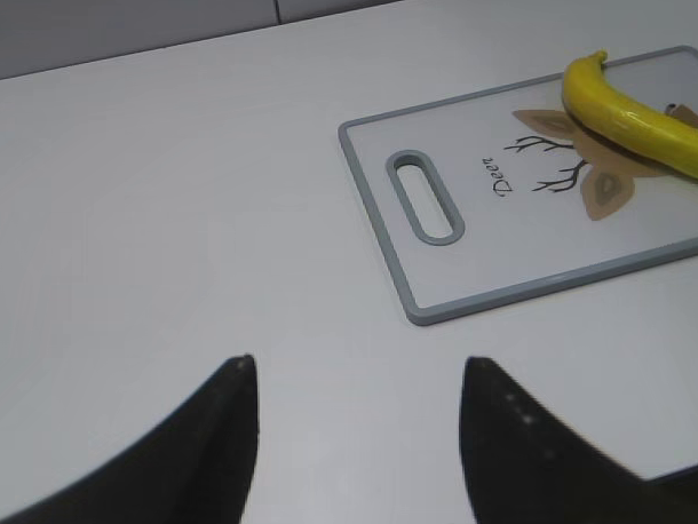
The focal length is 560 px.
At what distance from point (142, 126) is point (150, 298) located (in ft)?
0.697

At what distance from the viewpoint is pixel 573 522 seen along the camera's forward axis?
64 mm

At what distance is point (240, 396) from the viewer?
10.4cm

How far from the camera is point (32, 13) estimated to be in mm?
584

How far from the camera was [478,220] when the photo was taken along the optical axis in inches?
17.24

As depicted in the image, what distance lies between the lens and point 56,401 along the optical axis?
376mm

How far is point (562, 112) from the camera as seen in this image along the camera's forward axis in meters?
0.508

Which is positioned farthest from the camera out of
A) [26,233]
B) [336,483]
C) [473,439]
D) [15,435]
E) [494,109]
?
[494,109]

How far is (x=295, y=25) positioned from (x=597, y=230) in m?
0.417

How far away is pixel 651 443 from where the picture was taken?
1.090 ft

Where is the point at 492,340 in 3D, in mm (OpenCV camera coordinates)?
(97, 53, 381)

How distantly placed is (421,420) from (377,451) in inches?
1.32

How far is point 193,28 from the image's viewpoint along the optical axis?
64.0cm

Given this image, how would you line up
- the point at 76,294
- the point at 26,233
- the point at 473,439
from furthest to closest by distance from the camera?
the point at 26,233, the point at 76,294, the point at 473,439

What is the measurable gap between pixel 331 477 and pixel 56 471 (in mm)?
168

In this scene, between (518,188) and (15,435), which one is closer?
(15,435)

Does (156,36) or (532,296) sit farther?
(156,36)

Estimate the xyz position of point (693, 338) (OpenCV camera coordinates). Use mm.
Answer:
(225, 49, 371)

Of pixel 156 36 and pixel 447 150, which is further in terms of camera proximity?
pixel 156 36

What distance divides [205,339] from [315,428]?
0.104 meters

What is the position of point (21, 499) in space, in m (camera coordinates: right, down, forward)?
(-0.194, 0.141, 0.339)

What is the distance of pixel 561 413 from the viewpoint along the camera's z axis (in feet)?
1.138

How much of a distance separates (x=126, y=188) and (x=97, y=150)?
0.222 ft
